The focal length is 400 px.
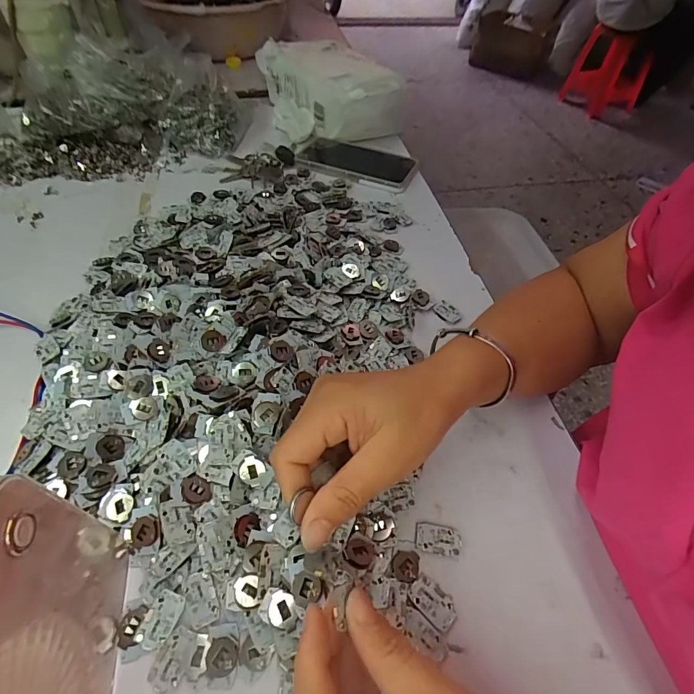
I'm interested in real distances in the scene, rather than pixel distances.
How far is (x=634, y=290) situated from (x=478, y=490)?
0.604 feet

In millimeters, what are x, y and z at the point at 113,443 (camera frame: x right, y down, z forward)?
(-174, 72, 300)

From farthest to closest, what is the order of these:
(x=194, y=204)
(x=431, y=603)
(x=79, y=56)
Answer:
(x=79, y=56) > (x=194, y=204) > (x=431, y=603)

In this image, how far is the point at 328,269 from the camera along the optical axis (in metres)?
0.409

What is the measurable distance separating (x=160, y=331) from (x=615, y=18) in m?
2.569

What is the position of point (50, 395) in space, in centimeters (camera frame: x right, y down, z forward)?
(-24.3, 4.0, 33.1)

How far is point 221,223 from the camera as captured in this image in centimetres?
46.9

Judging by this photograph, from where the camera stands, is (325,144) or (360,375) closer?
(360,375)

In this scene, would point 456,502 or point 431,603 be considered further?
point 456,502

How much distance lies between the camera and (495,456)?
0.317 m

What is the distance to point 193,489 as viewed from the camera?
0.905 feet

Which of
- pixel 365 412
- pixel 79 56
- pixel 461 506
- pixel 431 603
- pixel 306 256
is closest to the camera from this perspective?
pixel 365 412

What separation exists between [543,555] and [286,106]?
661 millimetres

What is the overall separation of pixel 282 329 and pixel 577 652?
302 mm

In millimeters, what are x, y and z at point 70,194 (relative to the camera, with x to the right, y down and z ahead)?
(-366, -201, 533)

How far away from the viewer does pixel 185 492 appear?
0.896 ft

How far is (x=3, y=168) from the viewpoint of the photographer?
558 mm

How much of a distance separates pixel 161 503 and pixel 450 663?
20.4 cm

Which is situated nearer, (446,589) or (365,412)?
(365,412)

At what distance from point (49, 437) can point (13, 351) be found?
0.121 m

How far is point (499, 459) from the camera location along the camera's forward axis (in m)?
0.316

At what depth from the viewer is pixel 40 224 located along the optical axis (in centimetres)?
49.4

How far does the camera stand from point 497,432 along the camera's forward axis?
12.96 inches
